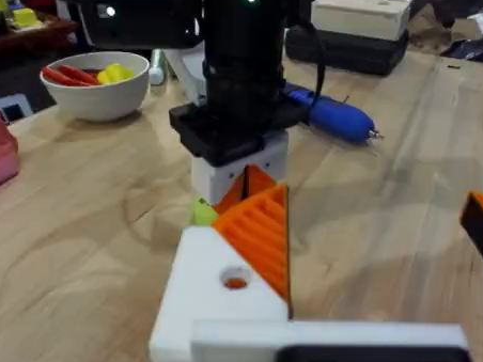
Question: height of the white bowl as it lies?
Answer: 65 mm.

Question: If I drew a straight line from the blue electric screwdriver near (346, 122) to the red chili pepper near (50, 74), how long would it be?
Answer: 436 mm.

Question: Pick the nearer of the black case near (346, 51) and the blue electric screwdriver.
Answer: The blue electric screwdriver.

